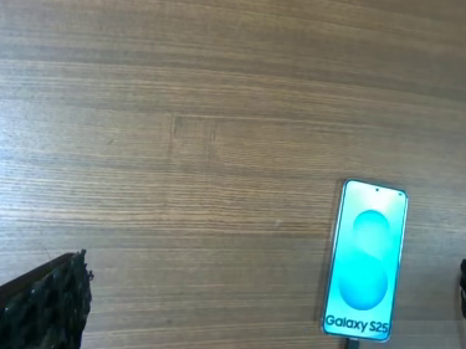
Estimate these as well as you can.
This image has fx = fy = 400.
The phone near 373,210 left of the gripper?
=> no
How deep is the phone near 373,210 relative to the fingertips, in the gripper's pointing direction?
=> ~256mm
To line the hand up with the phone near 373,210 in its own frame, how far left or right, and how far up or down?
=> right by 89mm, down by 172mm
